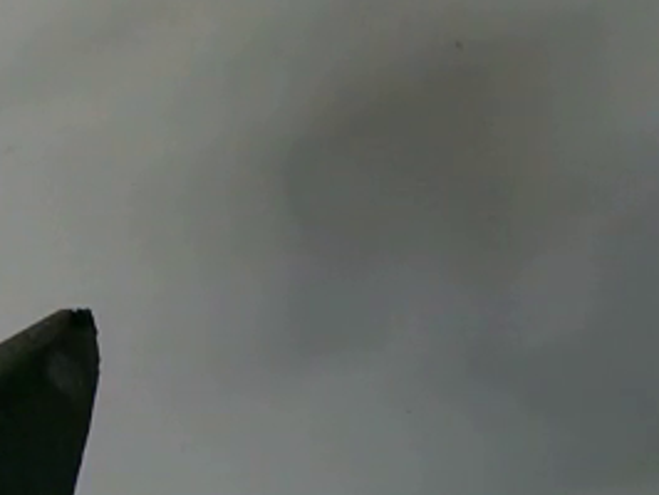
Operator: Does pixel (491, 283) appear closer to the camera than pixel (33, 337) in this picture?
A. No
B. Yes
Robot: A
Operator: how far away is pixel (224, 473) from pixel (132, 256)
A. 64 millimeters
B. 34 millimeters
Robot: A
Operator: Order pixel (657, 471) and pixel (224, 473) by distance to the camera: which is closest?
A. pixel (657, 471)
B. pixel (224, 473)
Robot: A
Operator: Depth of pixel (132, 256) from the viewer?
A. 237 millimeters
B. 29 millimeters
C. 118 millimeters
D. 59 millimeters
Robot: A
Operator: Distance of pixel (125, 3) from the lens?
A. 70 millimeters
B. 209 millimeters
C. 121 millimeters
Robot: B
